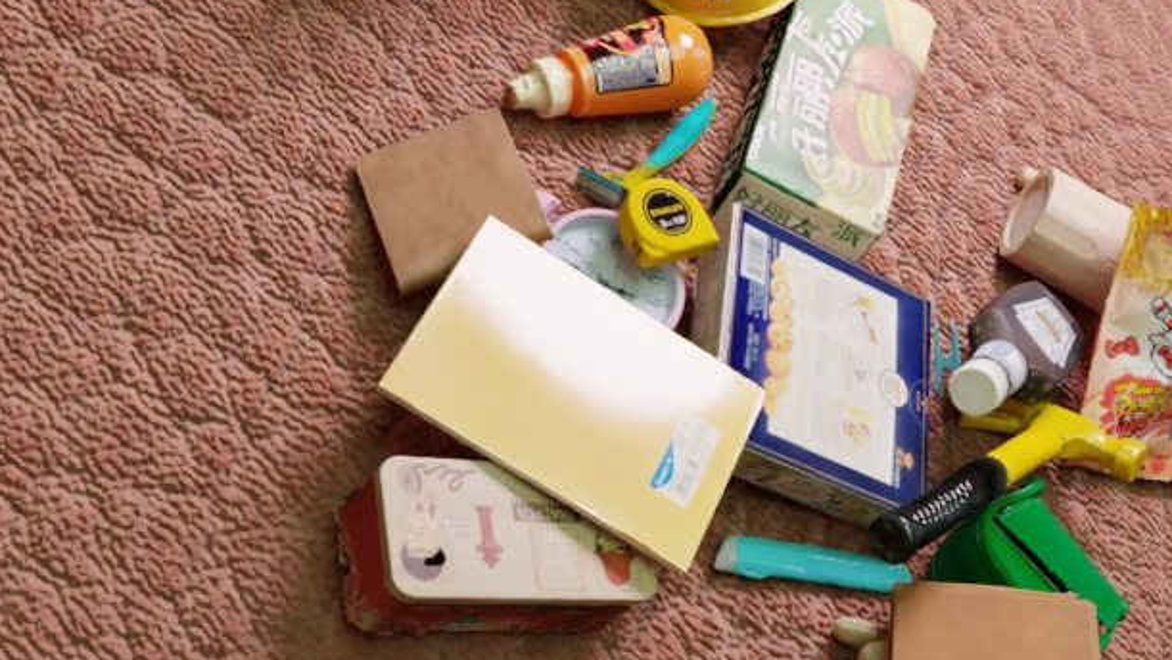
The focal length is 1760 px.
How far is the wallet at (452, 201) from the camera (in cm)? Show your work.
Edges: (375, 228), (526, 171)
Actual size across the view ~ 10.2 cm
Apparent size = sqrt((526 - 375)**2 + (228 - 171)**2) = 161 px
Depth = focal length * actual size / apparent size = 1760 * 10.2 / 161 = 111.5 cm
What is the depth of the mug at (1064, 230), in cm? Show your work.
Edges: (1012, 204), (1118, 261)
Actual size across the view ~ 9.6 cm
Apparent size = sqrt((1118 - 1012)**2 + (261 - 204)**2) = 120 px
Depth = focal length * actual size / apparent size = 1760 * 9.6 / 120 = 140.8 cm
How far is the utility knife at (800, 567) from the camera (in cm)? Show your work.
Edges: (715, 554), (912, 579)
Actual size across the view ~ 13.0 cm
Apparent size = sqrt((912 - 715)**2 + (579 - 554)**2) = 199 px
Depth = focal length * actual size / apparent size = 1760 * 13.0 / 199 = 115.0 cm
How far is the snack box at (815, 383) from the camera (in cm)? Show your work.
Edges: (732, 202), (866, 526)
Actual size across the view ~ 23.7 cm
Apparent size = sqrt((866 - 732)**2 + (526 - 202)**2) = 351 px
Depth = focal length * actual size / apparent size = 1760 * 23.7 / 351 = 118.8 cm
